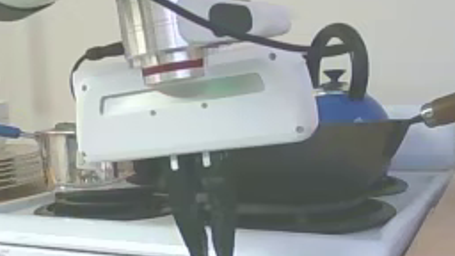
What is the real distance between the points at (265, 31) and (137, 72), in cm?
11.4
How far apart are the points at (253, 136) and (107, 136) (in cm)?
12.6
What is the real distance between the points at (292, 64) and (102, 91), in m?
0.16
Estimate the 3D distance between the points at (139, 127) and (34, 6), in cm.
12.3
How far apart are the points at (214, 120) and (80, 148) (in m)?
0.12
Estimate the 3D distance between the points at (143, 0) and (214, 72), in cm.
7.4
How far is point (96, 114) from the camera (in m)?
0.58
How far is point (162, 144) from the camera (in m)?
0.56
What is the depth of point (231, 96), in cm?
52.3
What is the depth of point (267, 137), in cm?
51.5
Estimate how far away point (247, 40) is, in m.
0.50
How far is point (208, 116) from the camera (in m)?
0.53
